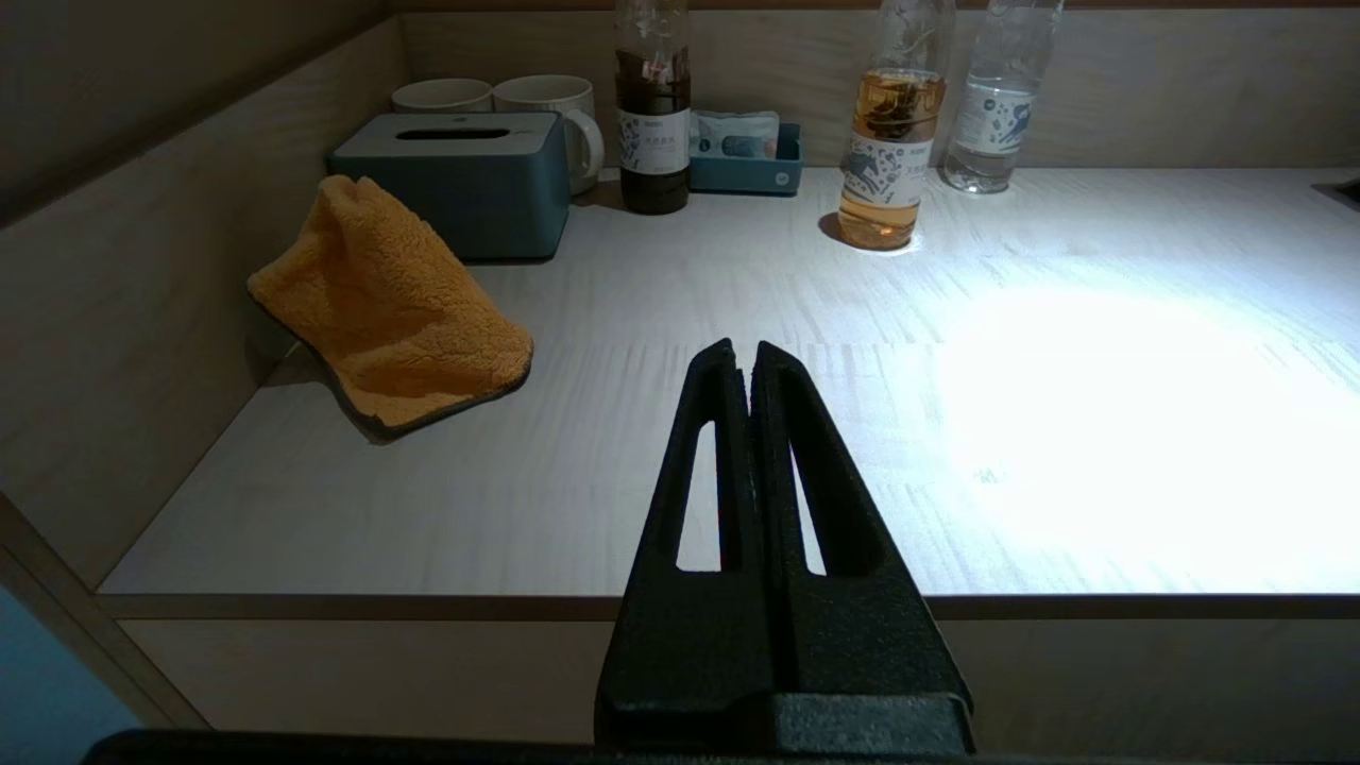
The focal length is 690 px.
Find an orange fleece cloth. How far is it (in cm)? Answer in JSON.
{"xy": [370, 290], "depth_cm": 39.8}
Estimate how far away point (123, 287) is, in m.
0.329
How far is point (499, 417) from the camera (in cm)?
41.1
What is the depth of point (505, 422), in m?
0.407
